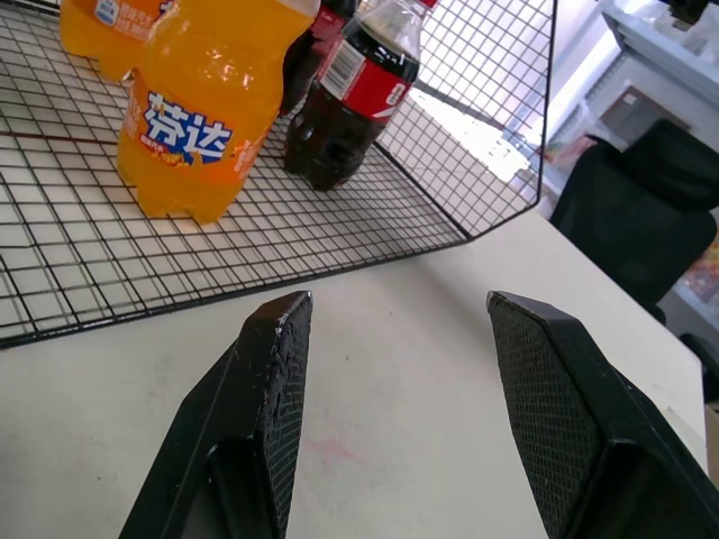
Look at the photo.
1. Which is nearer to the camera, would you say: the spot at (597, 421) or the spot at (263, 308)?
the spot at (597, 421)
2. The spot at (361, 265) from the spot at (226, 73), distance (m)?
0.145 m
3. distance from the spot at (597, 421) to the spot at (510, 372) (m)?
0.032 m
4. Looking at this photo, what's the depth of the spot at (327, 502) (m)?
0.166 m
5. How far does the spot at (226, 73) lie from the point of view of this shot (m)?
0.177 m
6. Let me check the distance from the spot at (263, 308) to the spot at (566, 395). Report lengths in m.
0.056 m
7. Please report the distance between the lens and the spot at (510, 372). Report lengths in m.
0.092 m
8. Where along the depth axis is the spot at (361, 265), counting from the camera (m)?
0.287 m
